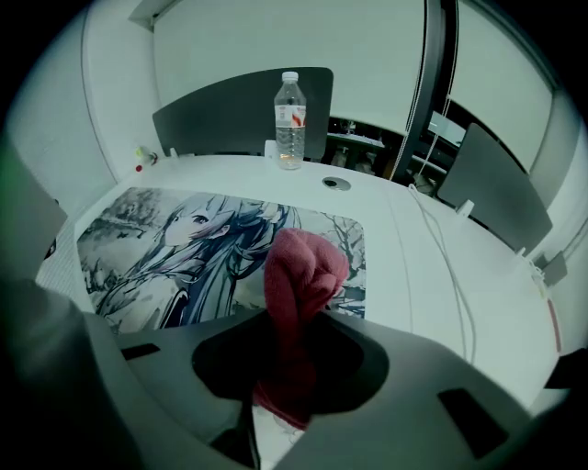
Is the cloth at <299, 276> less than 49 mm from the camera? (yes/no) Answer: No
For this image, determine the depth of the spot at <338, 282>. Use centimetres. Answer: Roughly 9.6 cm
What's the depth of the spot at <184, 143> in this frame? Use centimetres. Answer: Roughly 43.6 cm
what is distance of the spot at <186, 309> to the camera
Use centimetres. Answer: Roughly 11.5 cm
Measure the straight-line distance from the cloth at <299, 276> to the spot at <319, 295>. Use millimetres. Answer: Roughly 20 mm
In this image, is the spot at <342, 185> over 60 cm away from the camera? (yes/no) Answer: No
